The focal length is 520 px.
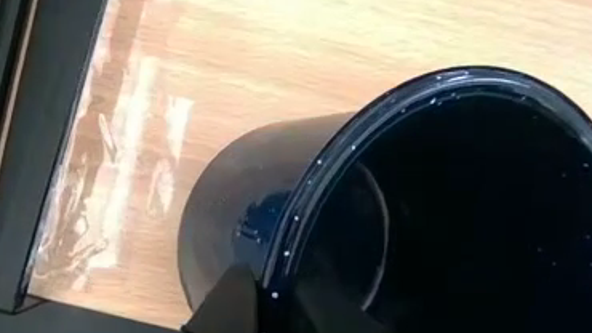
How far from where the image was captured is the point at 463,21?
0.731 ft

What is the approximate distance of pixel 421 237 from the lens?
16.6cm

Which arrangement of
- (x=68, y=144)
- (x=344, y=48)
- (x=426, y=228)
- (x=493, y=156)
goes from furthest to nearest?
(x=344, y=48)
(x=68, y=144)
(x=426, y=228)
(x=493, y=156)

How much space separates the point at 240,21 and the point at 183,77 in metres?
0.032

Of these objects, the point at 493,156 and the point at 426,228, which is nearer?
the point at 493,156

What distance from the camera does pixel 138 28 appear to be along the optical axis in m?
0.199

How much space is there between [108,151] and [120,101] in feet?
0.065

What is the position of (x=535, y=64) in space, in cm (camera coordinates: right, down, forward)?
(9.5, -4.0, 22.6)

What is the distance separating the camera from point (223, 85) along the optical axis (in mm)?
201

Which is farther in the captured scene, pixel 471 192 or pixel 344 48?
pixel 344 48

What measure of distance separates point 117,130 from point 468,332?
0.449 feet

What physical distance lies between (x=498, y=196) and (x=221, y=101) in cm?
10.4

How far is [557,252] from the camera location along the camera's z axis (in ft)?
0.459

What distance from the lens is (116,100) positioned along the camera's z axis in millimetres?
193

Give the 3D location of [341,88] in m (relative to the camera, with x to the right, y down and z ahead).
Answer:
(0.017, -0.030, 0.210)

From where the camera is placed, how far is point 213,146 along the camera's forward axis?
0.646 feet

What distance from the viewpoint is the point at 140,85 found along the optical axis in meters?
0.195

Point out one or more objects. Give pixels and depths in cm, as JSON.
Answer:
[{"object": "large dark navy mug", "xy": [426, 229], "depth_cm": 16.4}]
